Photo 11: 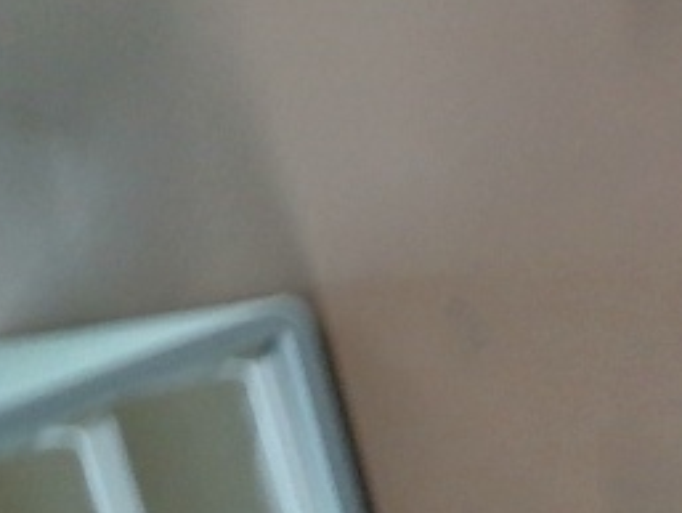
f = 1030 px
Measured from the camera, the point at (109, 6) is 466 mm away.
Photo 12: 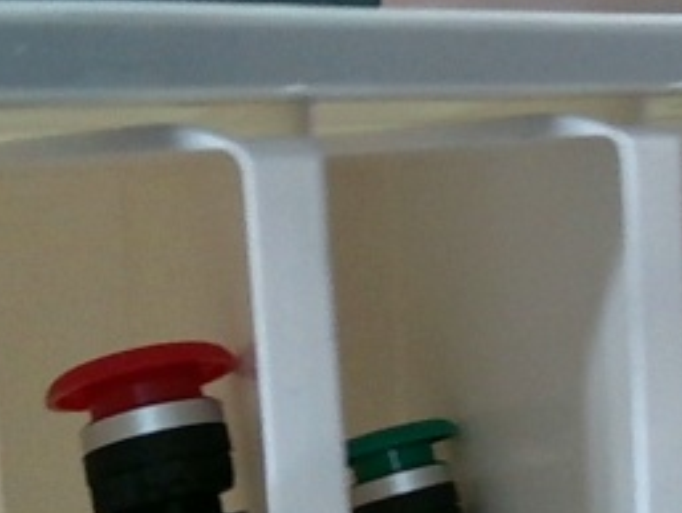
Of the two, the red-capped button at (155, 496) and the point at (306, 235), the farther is the red-capped button at (155, 496).
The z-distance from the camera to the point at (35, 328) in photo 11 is 616 mm.
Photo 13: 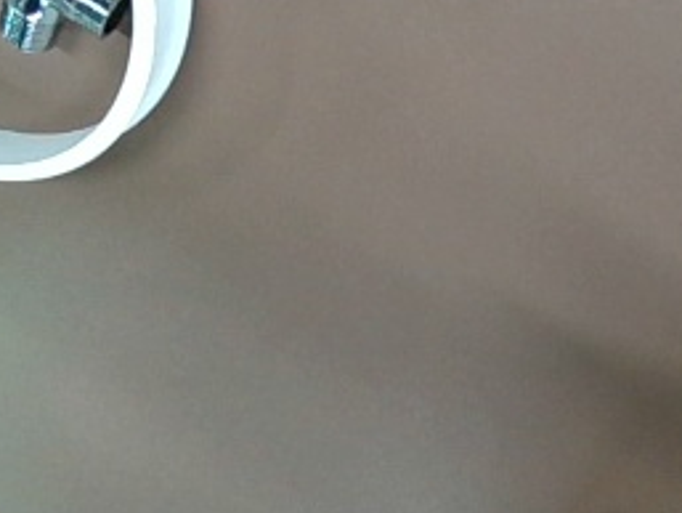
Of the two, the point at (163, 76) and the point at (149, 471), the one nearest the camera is the point at (163, 76).
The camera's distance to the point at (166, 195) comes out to 405 mm.
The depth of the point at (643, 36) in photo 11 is 255 mm.
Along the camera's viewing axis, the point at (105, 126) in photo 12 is 164 mm out.
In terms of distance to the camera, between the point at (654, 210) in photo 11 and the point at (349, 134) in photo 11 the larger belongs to the point at (349, 134) in photo 11.
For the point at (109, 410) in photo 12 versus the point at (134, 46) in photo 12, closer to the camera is the point at (134, 46) in photo 12.
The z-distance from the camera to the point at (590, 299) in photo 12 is 199 mm.
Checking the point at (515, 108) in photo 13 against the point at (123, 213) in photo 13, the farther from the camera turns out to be the point at (123, 213) in photo 13.
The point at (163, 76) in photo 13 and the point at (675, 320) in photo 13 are 197 mm apart.
